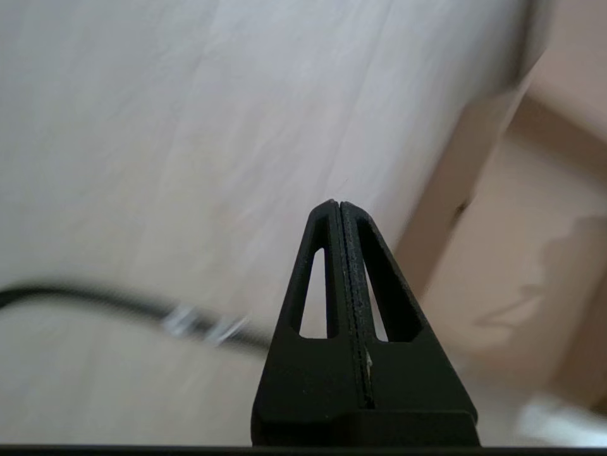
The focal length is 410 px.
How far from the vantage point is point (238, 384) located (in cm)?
57.1

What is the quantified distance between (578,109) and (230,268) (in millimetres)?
453

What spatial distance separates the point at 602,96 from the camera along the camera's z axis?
17.97 inches

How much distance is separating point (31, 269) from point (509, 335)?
2.189ft

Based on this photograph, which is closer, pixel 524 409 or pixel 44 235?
pixel 44 235

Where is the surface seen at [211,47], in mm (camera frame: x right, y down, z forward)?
(-119, -229, 523)

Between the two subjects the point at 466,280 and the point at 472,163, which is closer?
the point at 472,163

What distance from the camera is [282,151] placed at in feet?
1.785

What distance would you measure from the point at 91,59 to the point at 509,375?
0.721 meters

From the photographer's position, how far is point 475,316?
0.593m

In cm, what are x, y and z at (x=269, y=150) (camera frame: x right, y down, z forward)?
(-4.7, -10.2, 54.3)

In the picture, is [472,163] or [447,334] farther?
[447,334]

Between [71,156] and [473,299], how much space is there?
577 mm

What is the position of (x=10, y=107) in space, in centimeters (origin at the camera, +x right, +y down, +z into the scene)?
(-36.5, -14.9, 50.6)

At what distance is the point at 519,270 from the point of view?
59.5cm

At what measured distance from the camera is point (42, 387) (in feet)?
1.768

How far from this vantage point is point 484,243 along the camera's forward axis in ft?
1.917

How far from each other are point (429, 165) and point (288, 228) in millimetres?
209

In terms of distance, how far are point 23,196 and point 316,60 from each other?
413mm

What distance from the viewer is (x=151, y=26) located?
513 mm

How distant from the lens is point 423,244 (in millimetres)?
506
